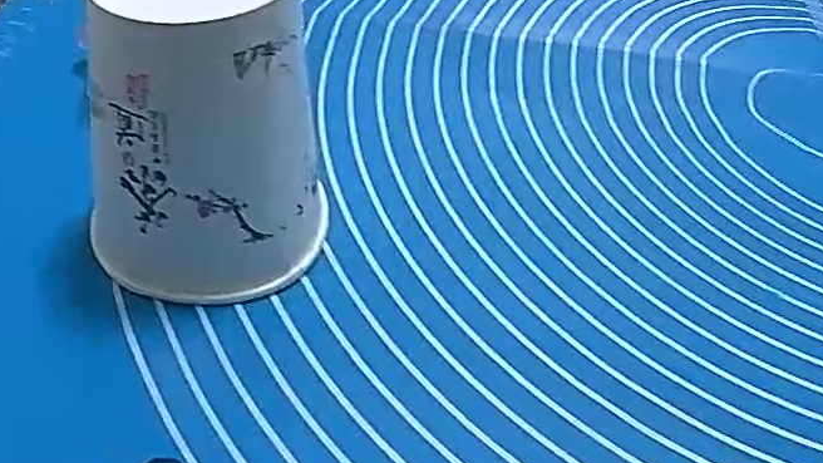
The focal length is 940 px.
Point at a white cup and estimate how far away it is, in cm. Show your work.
Position in the image: (206, 173)
Edge pixels: (92, 119), (311, 112)
Size in pixels = sqrt((311 - 92)**2 + (119 - 112)**2) = 219 px
Real size ~ 5.2 cm
Distance = focal length * real size / size in pixels = 940 * 5.2 / 219 = 22.3 cm
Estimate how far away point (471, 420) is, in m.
0.21
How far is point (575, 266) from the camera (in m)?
0.26
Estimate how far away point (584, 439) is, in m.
0.21
